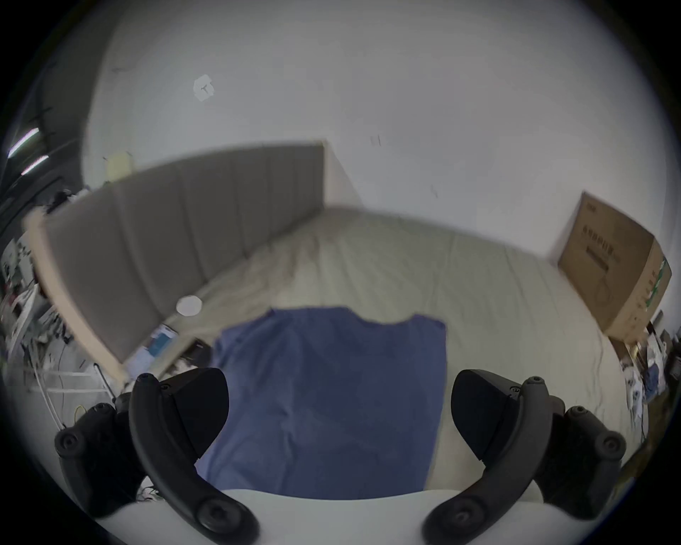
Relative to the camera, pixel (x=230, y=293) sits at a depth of 46 centimetres.
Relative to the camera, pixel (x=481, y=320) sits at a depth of 41 centimetres.
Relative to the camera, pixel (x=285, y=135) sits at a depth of 99 centimetres.
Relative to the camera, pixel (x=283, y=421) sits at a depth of 24 centimetres.
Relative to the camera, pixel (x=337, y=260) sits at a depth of 60 centimetres.
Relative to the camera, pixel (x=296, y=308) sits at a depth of 43 centimetres.
